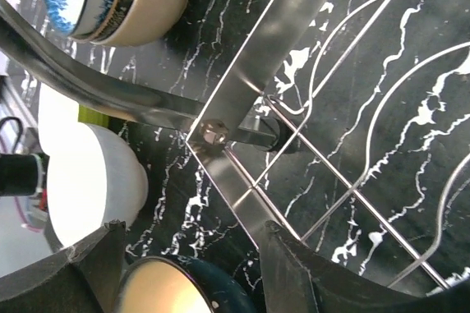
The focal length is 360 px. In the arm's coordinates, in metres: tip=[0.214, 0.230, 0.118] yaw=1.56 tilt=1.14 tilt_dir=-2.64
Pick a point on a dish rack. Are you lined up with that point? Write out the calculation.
Dish rack: pixel (214, 124)
Going straight down, the gripper lands at: (317, 217)
Error right in the picture ≈ -0.017 m
Error up in the picture ≈ 0.051 m
Picture right, in the arm's axes = (cos(yaw), sin(yaw)) = (cos(1.56), sin(1.56)) = (0.011, 1.000)
Picture up, in the arm's axes = (-sin(yaw), cos(yaw)) = (-1.000, 0.011)
Move = error right × picture right + error up × picture up = -0.017 × (0.011, 1.000) + 0.051 × (-1.000, 0.011) = (-0.051, -0.016) m
New position = tip + move = (0.214, 0.230) + (-0.051, -0.016) = (0.163, 0.214) m
Length of the move = √((-0.051)² + (-0.016)²) = 0.053 m
Lined up (within 0.02 m)? 0.053 ≥ 0.02, so no
